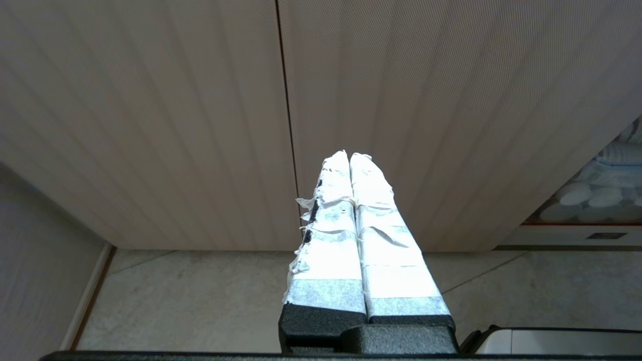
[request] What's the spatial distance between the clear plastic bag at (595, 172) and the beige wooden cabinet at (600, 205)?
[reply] 162mm
